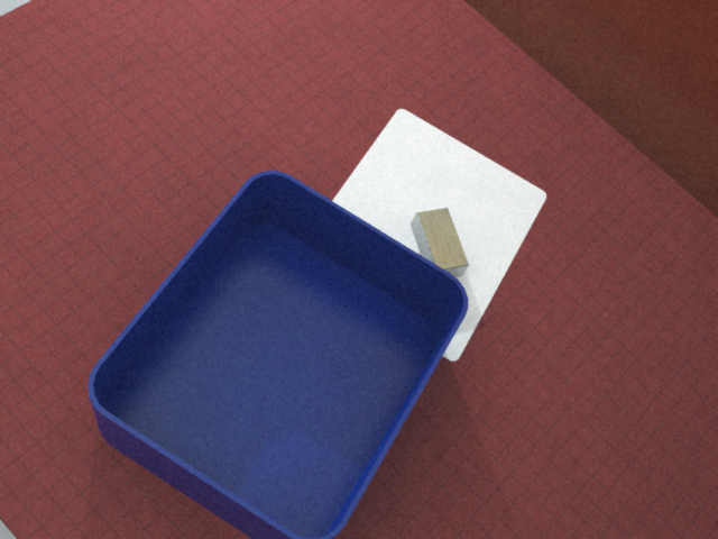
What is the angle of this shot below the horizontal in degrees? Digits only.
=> 61
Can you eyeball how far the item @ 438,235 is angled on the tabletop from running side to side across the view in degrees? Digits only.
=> 74
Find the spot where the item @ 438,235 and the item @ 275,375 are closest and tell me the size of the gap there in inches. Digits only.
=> 1.8
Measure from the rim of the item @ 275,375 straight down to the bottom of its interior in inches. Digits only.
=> 4.7
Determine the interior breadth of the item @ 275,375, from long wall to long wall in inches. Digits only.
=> 11.6
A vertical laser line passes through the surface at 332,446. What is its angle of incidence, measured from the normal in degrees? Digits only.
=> 0
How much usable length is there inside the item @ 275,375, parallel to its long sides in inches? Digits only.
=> 13.6
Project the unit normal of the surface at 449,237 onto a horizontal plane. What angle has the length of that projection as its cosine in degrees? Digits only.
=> 90
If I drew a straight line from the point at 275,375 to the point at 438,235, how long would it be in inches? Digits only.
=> 11.4
